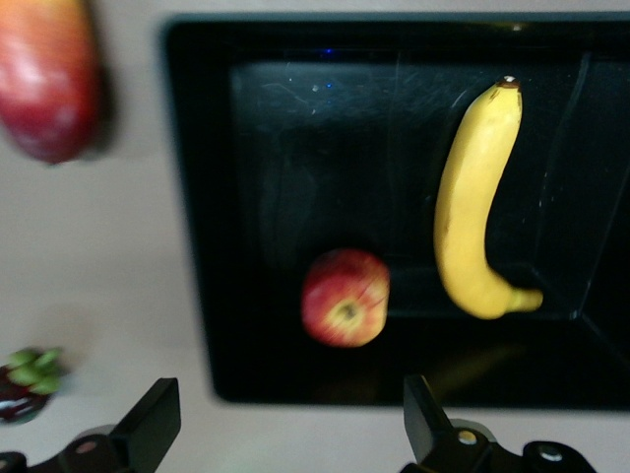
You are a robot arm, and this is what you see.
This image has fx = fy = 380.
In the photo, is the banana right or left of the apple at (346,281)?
right
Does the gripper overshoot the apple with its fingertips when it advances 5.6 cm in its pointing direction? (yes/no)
no
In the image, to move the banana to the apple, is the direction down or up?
down
